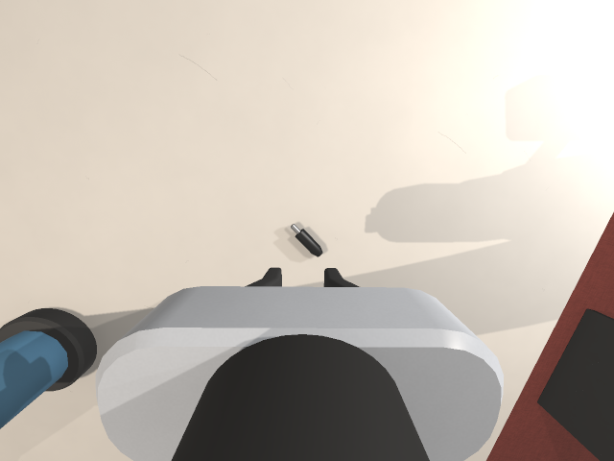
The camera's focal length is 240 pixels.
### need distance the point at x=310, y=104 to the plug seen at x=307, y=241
132 millimeters.

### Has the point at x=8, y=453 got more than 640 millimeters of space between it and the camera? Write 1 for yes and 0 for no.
0

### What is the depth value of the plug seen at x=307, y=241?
246 millimeters.

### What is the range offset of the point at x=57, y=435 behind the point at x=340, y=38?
77 millimeters.

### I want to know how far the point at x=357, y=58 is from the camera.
224 millimeters.

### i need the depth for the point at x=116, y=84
221 millimeters.

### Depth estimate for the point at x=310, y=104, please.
231 millimeters.

